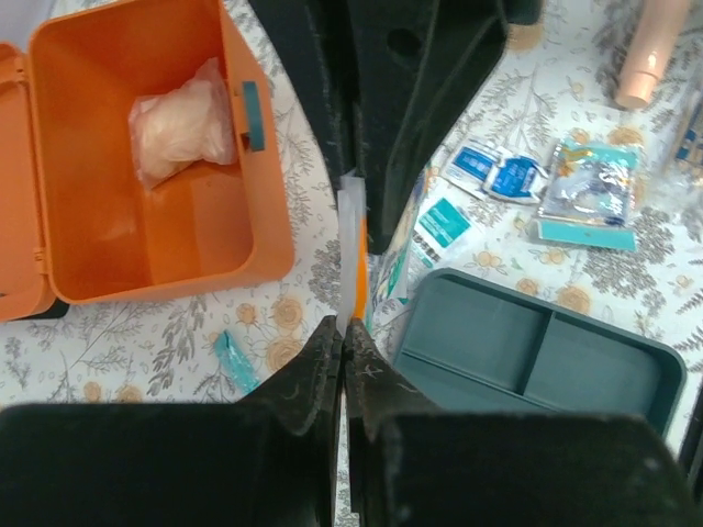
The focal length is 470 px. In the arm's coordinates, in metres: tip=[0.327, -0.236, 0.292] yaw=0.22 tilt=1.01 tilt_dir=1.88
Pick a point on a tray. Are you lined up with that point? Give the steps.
Tray: pixel (500, 351)
Spot straight below the gripper: (392, 331)
Error right in the picture ~ 0.092 m
Error up in the picture ~ -0.019 m
Picture right, in the arm's axes = (cos(yaw), sin(yaw)) = (cos(0.22), sin(0.22)) = (0.976, 0.218)
Picture up, in the arm's axes = (-sin(yaw), cos(yaw)) = (-0.218, 0.976)
Move = error right * picture right + error up * picture up = 0.092 * (0.976, 0.218) + (-0.019) * (-0.218, 0.976) = (0.094, 0.002) m
Target = tip + move = (0.327, -0.236) + (0.094, 0.002) = (0.421, -0.234) m
Distance to move = sqrt(0.094**2 + 0.002**2) = 0.094 m
Lined up (within 0.02 m)? 0.094 >= 0.02, so no
